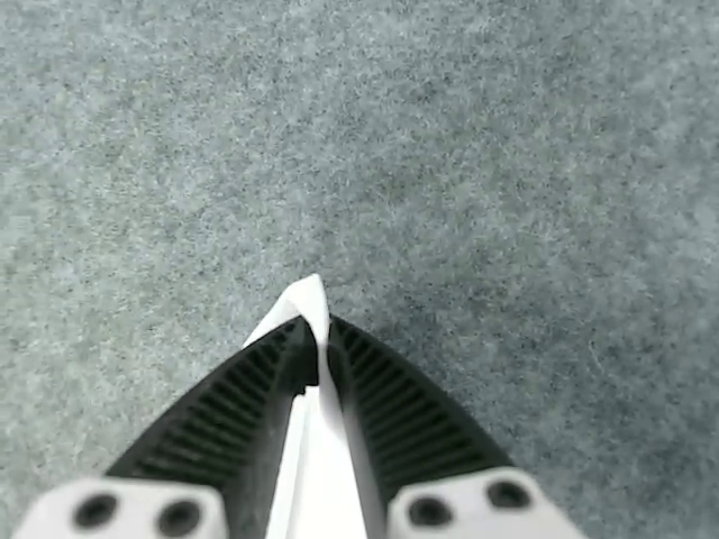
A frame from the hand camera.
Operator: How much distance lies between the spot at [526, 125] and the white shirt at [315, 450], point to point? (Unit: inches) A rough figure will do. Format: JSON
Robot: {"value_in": 4}
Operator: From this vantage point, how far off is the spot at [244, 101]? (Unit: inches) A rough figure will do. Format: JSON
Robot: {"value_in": 7}
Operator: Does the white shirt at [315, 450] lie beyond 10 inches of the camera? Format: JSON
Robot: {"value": false}
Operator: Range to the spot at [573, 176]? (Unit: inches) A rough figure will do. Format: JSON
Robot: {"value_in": 6}
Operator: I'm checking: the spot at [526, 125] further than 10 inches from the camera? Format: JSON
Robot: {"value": false}
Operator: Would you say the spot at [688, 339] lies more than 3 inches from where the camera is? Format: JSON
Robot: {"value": true}
